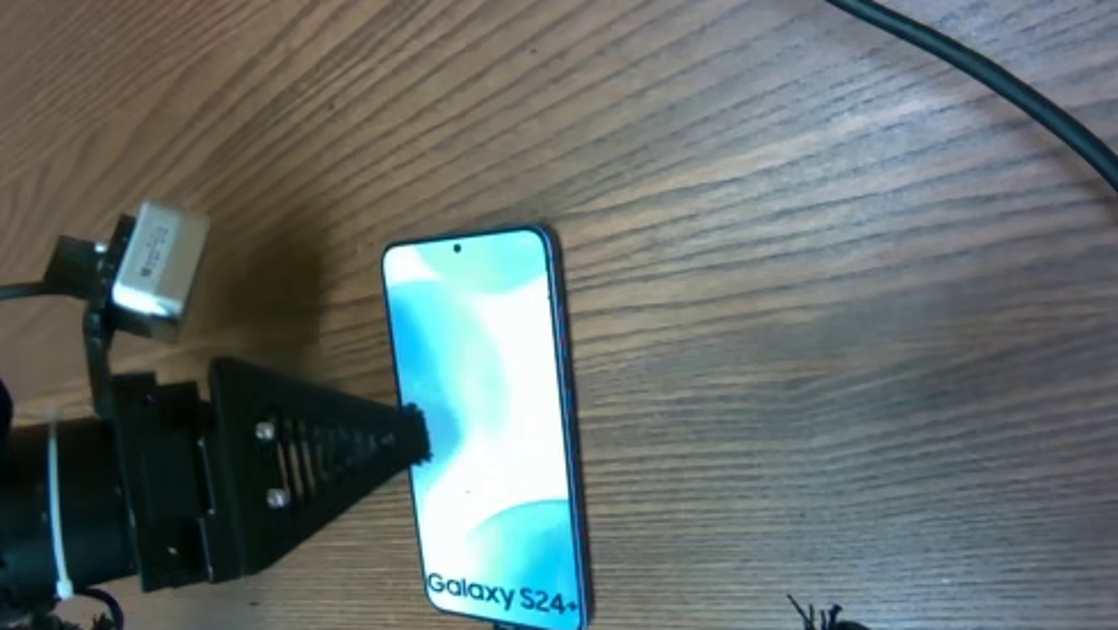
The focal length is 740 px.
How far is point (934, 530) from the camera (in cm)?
22.3
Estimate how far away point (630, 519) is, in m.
0.27
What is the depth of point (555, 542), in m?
0.28
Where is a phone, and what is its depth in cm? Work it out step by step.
Pixel: (473, 286)
Opposite edges: (468, 236), (516, 625)
Size in the image = sqrt((516 - 468)^2 + (625 - 236)^2) = 392 px
Actual size ≈ 15.6 cm
Depth = focal length * actual size / size in the image = 740 * 15.6 / 392 = 29.4 cm
